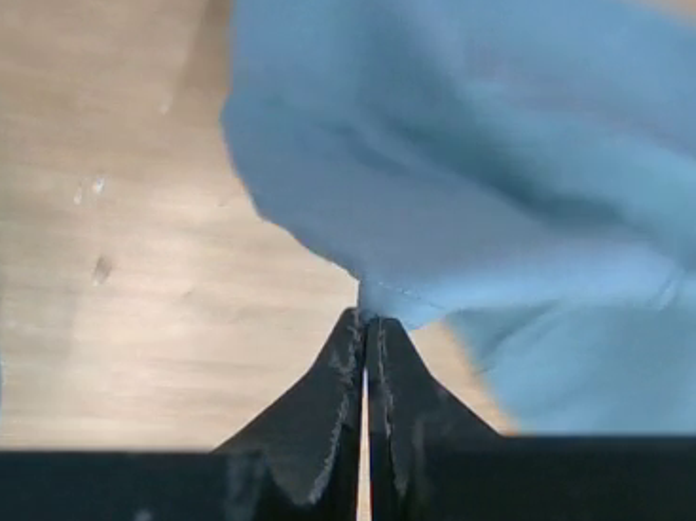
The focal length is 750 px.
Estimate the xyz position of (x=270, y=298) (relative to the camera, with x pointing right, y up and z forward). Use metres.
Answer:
(-0.044, -0.021, 0.428)

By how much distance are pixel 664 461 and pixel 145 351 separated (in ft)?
1.31

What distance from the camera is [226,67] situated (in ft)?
1.30

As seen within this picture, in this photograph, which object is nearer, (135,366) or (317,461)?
(317,461)

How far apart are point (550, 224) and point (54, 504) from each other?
1.463ft

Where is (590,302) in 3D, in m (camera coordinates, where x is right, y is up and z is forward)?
(0.160, -0.027, 0.484)

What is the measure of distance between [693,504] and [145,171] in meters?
0.39

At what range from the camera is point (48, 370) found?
1.302 ft

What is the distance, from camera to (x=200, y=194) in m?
0.41

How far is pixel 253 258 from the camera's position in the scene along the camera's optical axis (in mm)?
421

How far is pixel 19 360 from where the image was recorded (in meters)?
0.39

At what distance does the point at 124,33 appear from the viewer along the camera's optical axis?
378 mm

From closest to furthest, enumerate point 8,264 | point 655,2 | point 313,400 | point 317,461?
point 317,461 < point 313,400 < point 8,264 < point 655,2

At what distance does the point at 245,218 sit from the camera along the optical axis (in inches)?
16.34

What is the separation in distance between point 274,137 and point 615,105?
22.4 cm

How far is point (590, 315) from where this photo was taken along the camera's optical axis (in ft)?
1.61

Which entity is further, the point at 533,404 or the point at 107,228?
the point at 533,404

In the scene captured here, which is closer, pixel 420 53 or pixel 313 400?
pixel 313 400

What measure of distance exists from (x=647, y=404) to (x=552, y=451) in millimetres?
540

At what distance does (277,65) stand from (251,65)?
1.4 centimetres

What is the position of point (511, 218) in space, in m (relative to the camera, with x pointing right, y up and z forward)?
(0.098, 0.025, 0.442)

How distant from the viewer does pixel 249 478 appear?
36 millimetres

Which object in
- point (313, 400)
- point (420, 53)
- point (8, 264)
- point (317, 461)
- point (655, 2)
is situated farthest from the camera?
point (655, 2)
